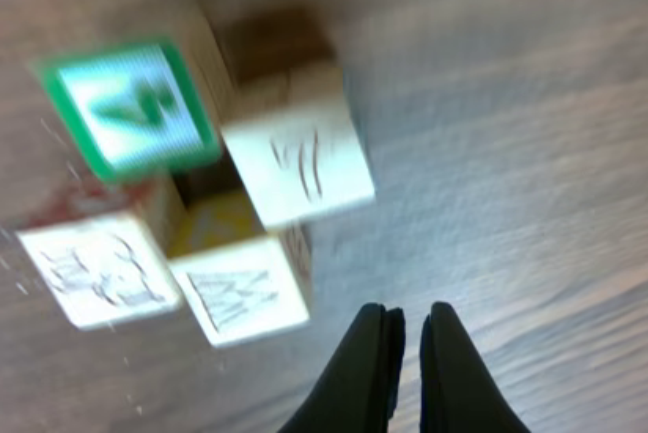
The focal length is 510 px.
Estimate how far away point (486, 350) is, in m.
0.202
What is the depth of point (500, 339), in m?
0.200
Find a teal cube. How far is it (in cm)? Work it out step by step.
Location: (121, 92)
Edge pixels: (67, 125), (199, 97)
Size in the image = sqrt((199 - 67)^2 + (125 - 97)^2) = 135 px
Actual size: about 3.0 cm
Depth = focal length * actual size / size in the image = 510 * 3.0 / 135 = 11.3 cm
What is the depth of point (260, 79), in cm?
14.5
